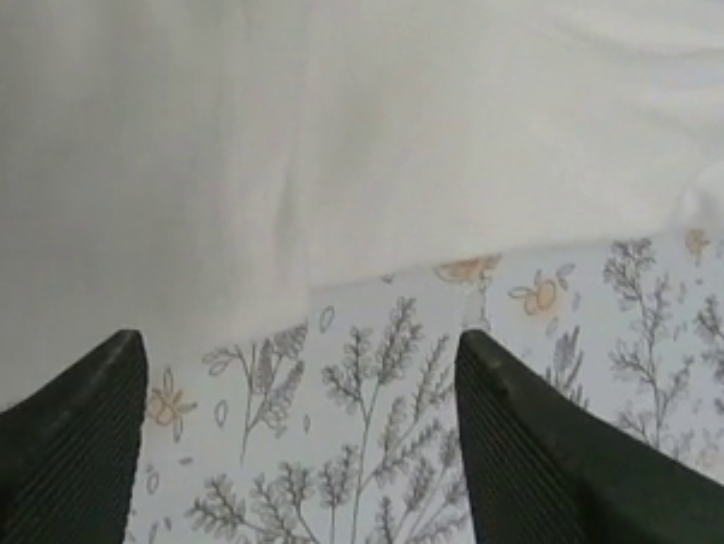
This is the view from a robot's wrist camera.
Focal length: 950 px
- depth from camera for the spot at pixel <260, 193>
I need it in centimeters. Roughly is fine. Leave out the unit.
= 23
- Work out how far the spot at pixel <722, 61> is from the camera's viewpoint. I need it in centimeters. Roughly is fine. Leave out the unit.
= 31
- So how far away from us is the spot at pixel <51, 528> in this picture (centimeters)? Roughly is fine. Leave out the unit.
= 10
